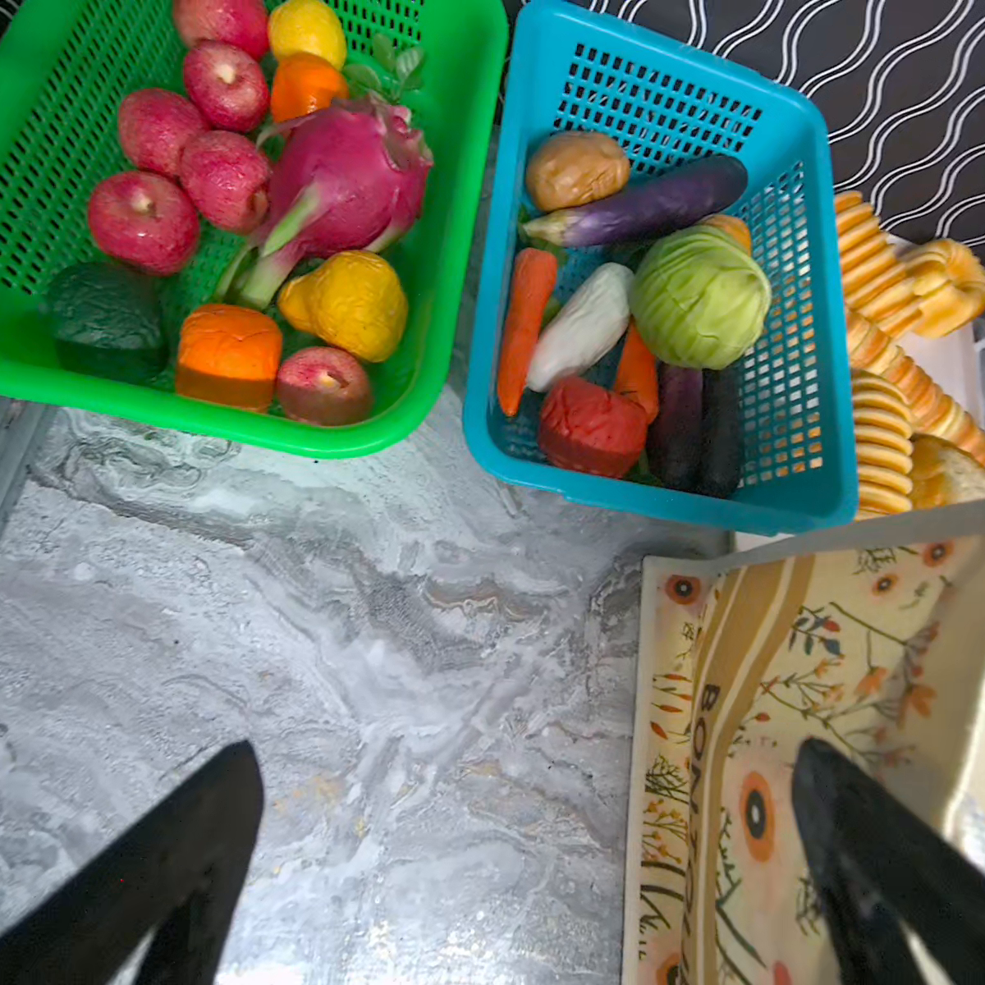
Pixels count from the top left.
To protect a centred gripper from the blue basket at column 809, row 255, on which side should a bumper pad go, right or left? Right
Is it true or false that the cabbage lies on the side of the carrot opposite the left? True
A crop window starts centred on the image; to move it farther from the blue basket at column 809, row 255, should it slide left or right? Left
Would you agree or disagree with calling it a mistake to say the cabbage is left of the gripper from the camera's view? Agree
